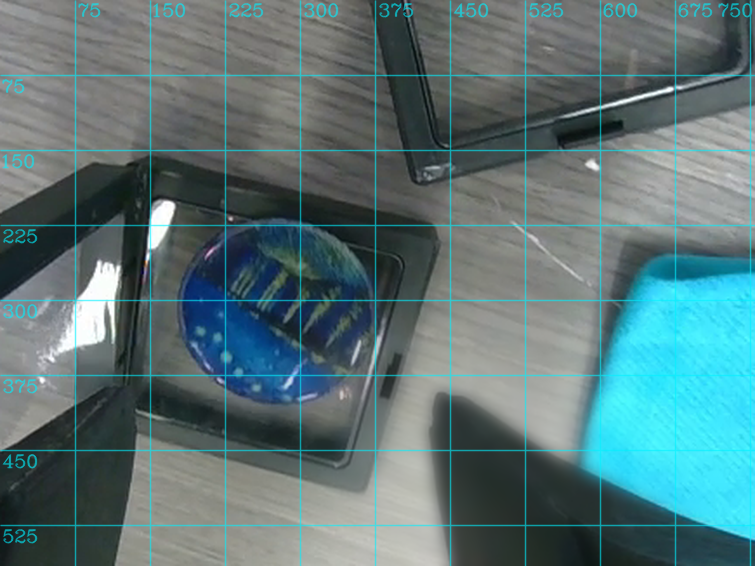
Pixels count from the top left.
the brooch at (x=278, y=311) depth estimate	16.1 centimeters
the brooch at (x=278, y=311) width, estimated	4.1 centimeters
